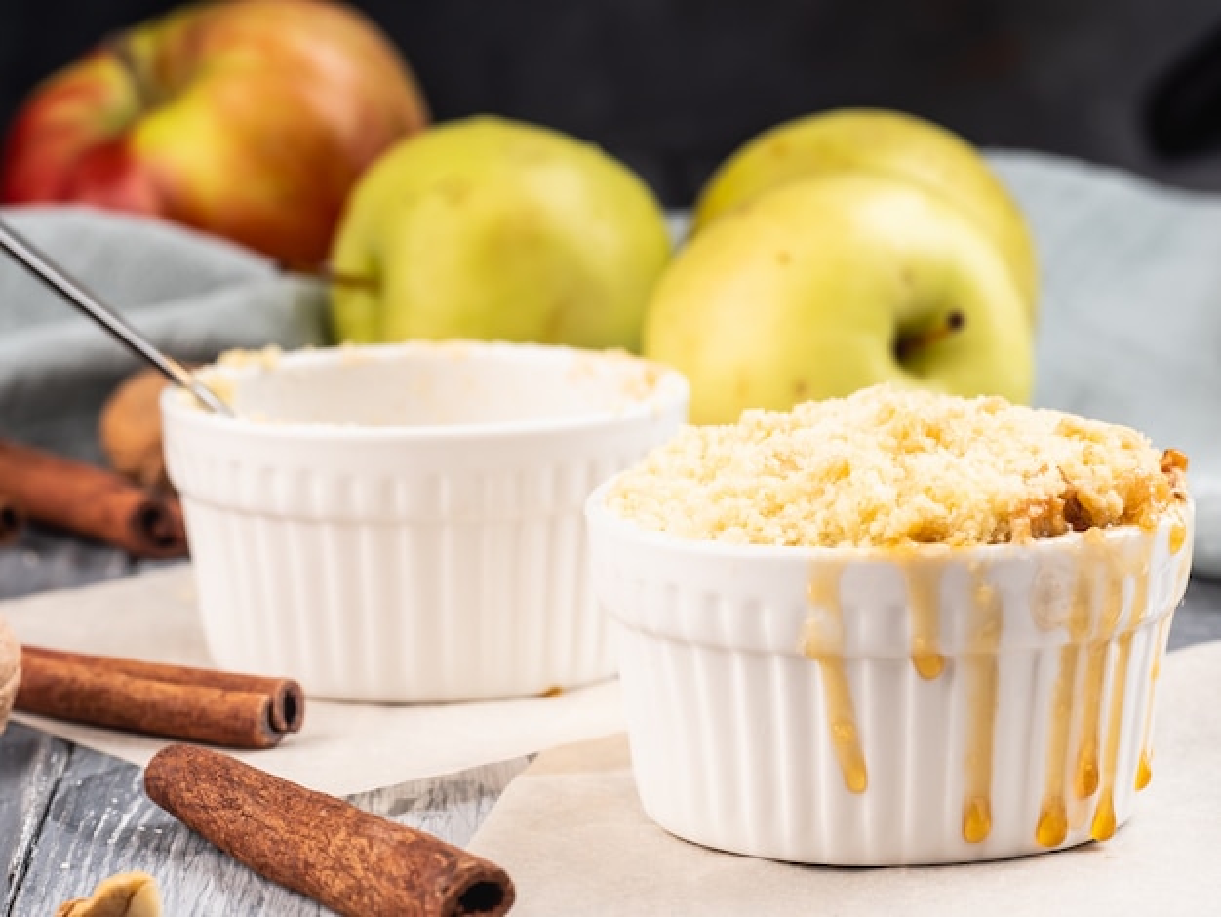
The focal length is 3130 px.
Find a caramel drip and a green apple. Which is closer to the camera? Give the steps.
Caramel drip: at (1065, 707), depth ≈ 44.1 cm
Green apple: at (839, 301), depth ≈ 61.0 cm
Compare the depths: 44.1 < 61.0
Answer: caramel drip
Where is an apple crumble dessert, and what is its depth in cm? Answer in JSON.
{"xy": [900, 475], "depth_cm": 44.4}
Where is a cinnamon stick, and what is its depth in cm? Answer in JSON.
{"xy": [160, 697], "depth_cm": 51.2}
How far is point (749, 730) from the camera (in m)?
0.446
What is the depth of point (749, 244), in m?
0.631
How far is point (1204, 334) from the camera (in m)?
0.772
